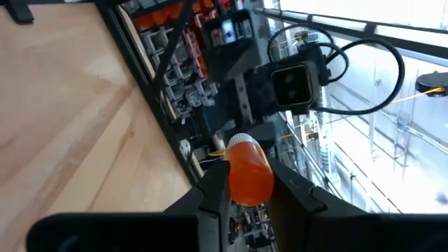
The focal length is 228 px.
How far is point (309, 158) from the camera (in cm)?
461.6
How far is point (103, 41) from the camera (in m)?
0.45
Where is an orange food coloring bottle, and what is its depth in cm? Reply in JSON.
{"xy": [249, 174], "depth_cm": 8.6}
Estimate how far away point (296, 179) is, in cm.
8.0
